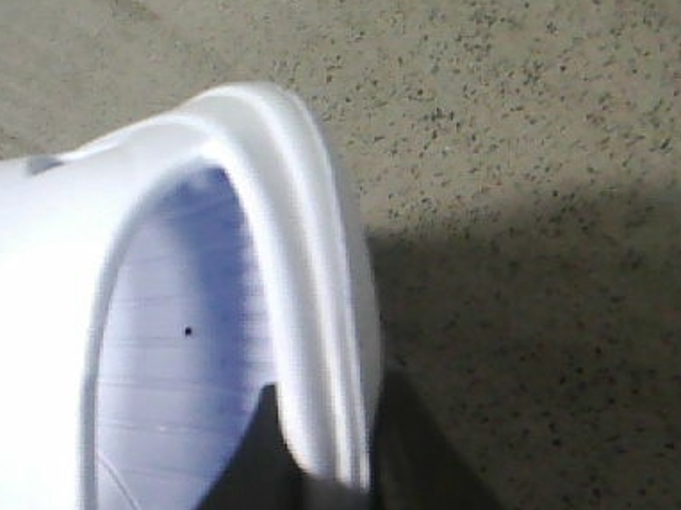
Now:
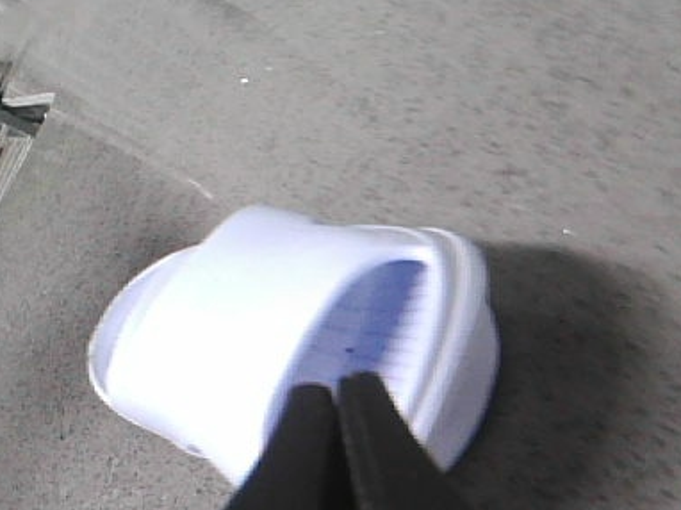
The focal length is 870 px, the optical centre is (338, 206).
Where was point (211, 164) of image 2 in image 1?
hidden
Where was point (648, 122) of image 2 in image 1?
[575, 53]
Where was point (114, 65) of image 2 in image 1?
[8, 56]
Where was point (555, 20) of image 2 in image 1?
out of view
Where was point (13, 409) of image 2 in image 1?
out of view
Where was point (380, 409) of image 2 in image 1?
on the gripper
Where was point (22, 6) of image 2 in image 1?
out of view
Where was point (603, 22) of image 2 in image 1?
out of view
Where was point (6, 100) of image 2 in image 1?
out of view
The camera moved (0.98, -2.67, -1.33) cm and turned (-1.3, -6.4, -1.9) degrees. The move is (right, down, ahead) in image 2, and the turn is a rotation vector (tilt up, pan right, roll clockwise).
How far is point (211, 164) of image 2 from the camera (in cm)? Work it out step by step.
Same point in image 1: hidden, so can't triangulate
Depth by eye ~ 55.6 cm
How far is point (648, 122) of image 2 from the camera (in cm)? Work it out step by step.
Same point in image 1: (575, 53)
Lens distortion: small
Corrected for the turn = (575, 53) rotated by (1.3, 6.4, 1.9) degrees = (690, 36)
Shift in y = 36 - 122 = -86 px
Pixels from centre = 36 - 206 = -170 px
Depth = (focal length * move down - pixels from centre * move ahead) / shift = (870 * (-2.67) - (-170) * (-1.33)) / (-86) = (-2322.9 - 226.1) / (-86) = -2549 / (-86) = 29.6 cm
